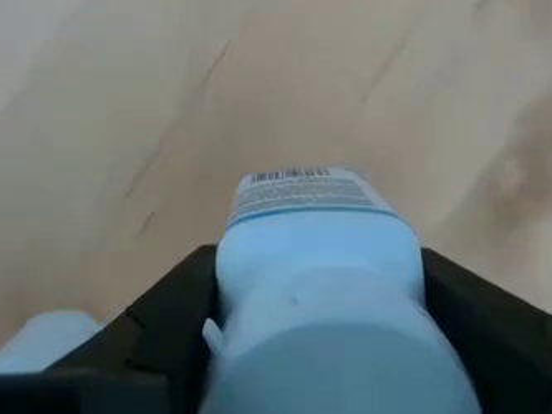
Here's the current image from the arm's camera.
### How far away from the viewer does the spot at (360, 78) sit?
178mm

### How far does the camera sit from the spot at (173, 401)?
67mm

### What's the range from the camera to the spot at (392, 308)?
71mm

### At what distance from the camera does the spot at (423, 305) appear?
91mm

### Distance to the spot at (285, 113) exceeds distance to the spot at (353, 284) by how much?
100mm

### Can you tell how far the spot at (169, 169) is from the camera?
179mm

